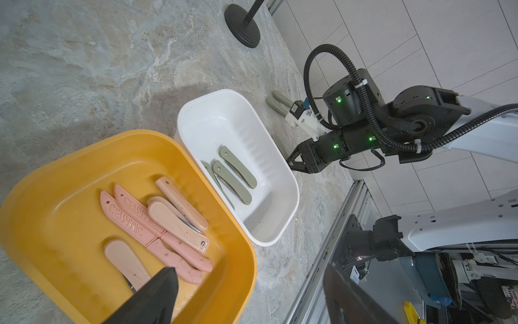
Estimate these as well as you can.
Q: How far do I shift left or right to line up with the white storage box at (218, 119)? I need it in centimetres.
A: left 6.9
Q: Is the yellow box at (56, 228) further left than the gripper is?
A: yes
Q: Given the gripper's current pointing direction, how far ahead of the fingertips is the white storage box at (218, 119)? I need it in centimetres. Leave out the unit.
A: 29.9
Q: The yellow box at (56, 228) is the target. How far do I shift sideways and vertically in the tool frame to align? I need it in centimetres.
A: left 20.5; down 5.0
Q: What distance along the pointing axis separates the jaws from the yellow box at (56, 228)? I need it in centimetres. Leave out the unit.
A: 7.9
